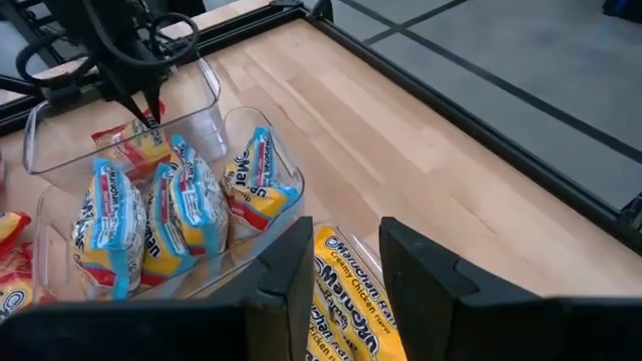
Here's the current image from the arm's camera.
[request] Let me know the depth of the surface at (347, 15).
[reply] 251.2 centimeters
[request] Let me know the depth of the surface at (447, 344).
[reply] 6.4 centimeters
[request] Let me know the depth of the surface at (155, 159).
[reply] 40.6 centimeters
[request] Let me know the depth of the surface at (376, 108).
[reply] 53.4 centimeters
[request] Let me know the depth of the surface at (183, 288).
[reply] 35.7 centimeters
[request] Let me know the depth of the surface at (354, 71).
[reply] 60.2 centimeters
